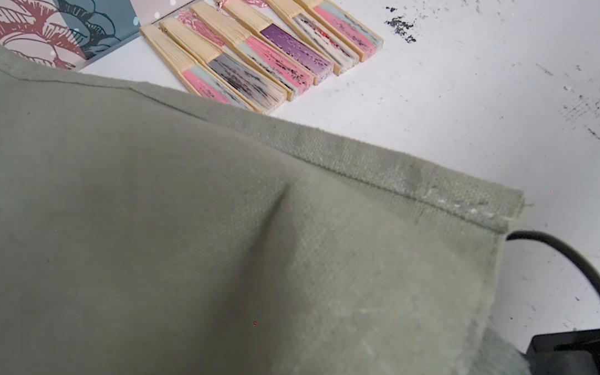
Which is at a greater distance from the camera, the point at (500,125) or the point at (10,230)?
the point at (500,125)
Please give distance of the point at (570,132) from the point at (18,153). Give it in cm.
roughly 45.8 centimetres
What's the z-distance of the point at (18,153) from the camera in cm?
roughly 15.6 centimetres
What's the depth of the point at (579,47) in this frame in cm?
roughly 46.5 centimetres
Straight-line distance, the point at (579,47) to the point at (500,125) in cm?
roughly 14.7 centimetres
